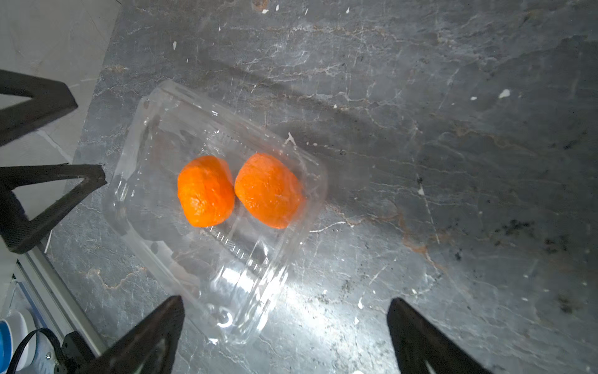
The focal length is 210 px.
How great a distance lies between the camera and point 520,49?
0.137 meters

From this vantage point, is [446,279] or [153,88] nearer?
[446,279]

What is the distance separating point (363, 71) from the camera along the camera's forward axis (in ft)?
0.568

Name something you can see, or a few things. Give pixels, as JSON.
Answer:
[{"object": "clear clamshell container", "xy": [226, 278]}]

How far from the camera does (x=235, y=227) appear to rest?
0.691 feet

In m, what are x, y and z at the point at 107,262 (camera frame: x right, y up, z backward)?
(-0.245, -0.094, -0.284)

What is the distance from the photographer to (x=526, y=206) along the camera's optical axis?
0.433 feet

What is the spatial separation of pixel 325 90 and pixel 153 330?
186 millimetres

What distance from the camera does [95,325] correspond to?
28.5 cm

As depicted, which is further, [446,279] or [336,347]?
[336,347]

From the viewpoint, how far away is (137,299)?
0.257 m

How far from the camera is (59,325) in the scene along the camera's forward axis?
0.997 ft

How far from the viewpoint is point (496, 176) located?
13.8 centimetres

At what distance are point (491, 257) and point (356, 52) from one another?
0.563ft

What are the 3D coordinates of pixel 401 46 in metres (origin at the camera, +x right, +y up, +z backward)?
(0.089, 0.103, -0.164)

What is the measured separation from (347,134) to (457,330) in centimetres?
15.0

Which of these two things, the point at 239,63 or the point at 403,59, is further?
the point at 239,63

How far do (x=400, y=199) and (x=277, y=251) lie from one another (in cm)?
11.0
